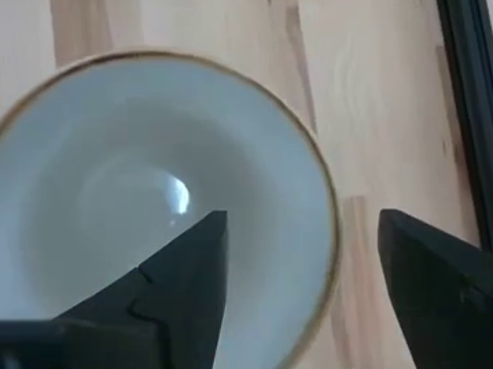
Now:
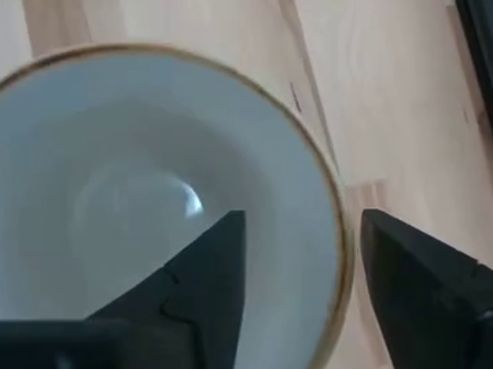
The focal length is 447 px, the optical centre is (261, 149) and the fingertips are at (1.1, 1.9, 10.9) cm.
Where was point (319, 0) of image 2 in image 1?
[323, 28]
